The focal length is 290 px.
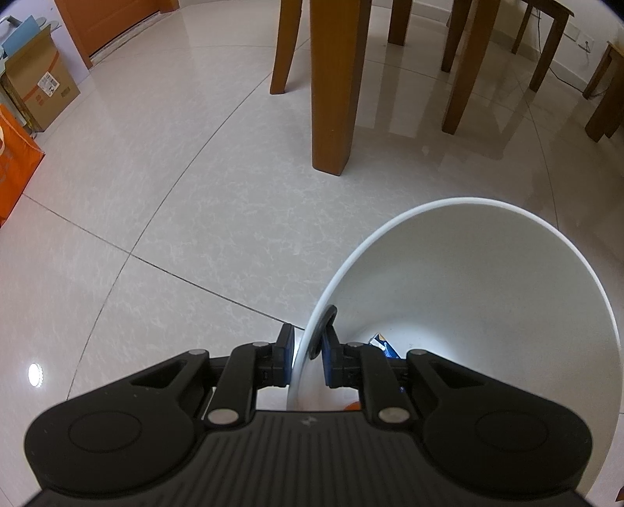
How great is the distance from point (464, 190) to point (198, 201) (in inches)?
18.84

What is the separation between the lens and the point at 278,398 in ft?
1.095

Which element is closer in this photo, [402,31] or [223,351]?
[223,351]

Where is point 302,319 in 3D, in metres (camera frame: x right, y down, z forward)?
(-0.001, 0.096, 0.385)

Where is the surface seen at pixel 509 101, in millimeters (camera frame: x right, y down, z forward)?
(625, -445, 627)

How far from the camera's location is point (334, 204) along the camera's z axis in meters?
0.465

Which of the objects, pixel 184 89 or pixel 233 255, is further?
pixel 184 89

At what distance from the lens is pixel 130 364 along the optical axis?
357mm

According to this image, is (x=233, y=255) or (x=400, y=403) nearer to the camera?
(x=400, y=403)

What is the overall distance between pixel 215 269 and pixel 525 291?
38.9 centimetres

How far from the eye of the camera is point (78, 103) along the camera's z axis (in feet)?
2.392

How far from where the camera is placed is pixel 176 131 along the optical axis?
0.572m

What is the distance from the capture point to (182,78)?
27.07 inches

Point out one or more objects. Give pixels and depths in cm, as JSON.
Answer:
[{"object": "white bin", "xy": [487, 296], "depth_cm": 17.9}]

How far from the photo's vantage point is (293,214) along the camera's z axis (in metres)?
0.458

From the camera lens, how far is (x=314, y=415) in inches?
2.35

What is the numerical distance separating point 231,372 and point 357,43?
35.7 centimetres
